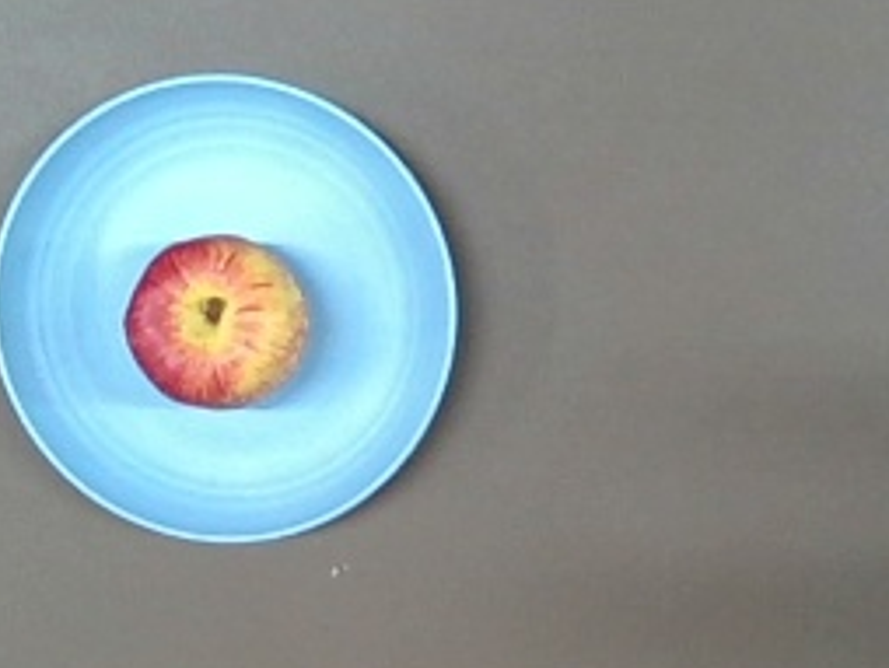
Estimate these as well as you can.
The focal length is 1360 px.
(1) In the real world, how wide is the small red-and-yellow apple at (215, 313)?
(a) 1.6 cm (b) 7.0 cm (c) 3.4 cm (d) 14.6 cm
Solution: b
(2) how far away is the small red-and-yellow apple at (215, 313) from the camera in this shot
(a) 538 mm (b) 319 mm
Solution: a
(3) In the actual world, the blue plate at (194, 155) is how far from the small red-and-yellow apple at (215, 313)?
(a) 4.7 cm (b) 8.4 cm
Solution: b
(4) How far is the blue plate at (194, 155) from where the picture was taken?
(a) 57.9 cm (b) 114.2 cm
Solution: a
